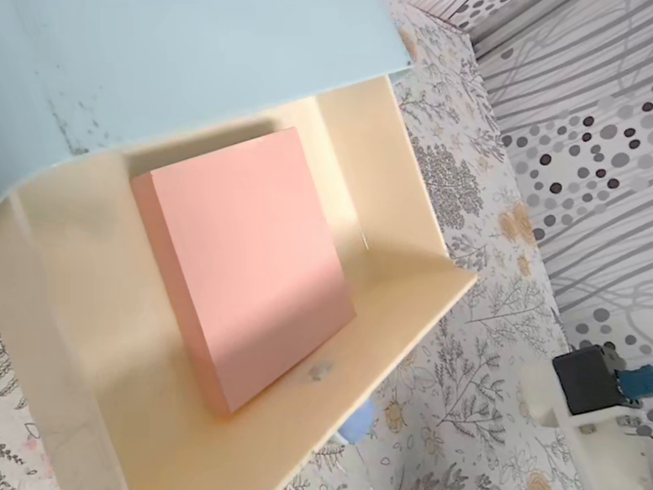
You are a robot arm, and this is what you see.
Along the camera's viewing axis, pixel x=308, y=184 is 0.228 metres out.
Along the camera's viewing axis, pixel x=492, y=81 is 0.784 metres out.
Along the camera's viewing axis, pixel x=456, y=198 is 0.588 metres out.
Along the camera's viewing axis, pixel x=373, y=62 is 0.204 metres out.
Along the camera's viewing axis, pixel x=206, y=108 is 0.138 metres out.
